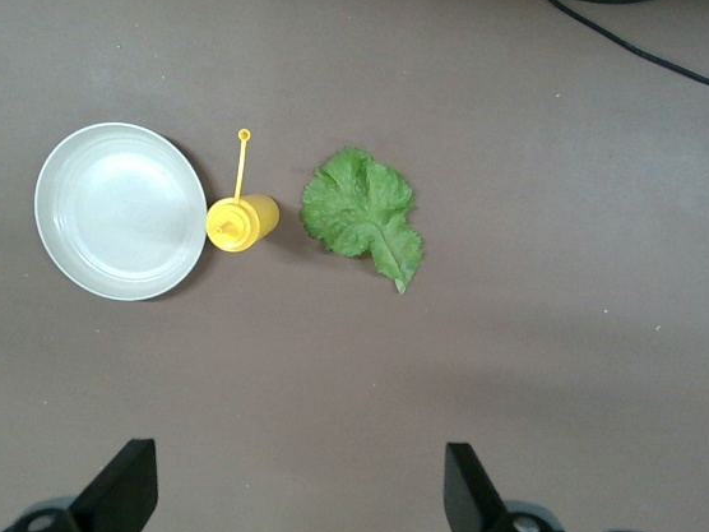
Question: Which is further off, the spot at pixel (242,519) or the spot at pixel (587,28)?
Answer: The spot at pixel (242,519)

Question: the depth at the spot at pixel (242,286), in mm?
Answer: 579 mm

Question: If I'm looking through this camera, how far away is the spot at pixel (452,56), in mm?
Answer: 535 mm

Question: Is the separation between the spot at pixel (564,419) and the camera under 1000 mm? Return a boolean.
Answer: True

